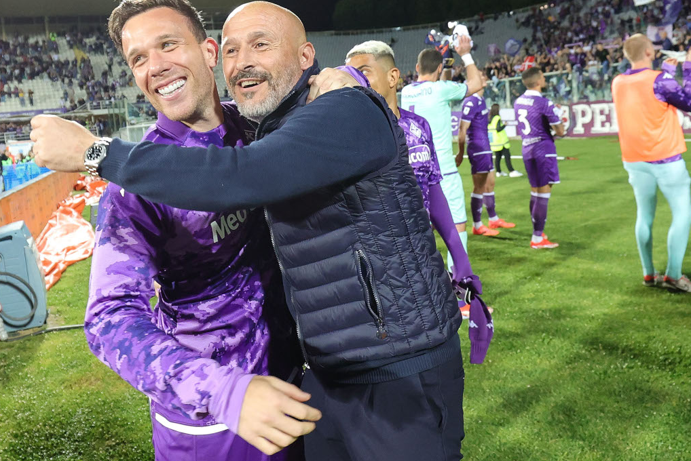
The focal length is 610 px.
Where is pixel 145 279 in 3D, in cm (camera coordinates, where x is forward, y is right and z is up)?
(154, -51, -13)

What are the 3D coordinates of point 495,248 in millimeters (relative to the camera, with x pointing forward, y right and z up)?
(8342, 2036, -242)

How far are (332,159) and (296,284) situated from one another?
390 mm

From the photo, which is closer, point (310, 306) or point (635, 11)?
point (310, 306)

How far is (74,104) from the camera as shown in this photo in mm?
38095

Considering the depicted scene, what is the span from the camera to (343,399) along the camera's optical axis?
5.47 feet

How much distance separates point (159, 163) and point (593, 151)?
19030mm

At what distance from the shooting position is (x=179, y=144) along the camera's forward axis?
6.00 feet

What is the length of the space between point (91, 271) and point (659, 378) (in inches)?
157

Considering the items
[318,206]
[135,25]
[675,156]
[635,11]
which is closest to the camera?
[318,206]

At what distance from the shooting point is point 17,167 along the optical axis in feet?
72.3

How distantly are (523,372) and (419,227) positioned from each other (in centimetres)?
327

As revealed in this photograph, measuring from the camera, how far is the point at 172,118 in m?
1.86

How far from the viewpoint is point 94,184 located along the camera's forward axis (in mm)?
14775

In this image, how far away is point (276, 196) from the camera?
4.30ft

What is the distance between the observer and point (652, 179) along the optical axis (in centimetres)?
567

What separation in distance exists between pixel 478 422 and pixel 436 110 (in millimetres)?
3392

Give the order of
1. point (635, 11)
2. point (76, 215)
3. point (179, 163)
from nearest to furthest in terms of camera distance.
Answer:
point (179, 163)
point (76, 215)
point (635, 11)

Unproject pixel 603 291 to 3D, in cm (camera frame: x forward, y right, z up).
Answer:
(618, 256, -60)

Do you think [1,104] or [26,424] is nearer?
[26,424]

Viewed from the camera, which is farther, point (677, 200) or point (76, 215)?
point (76, 215)

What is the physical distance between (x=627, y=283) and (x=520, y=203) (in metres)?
5.35

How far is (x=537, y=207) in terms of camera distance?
7.94 metres
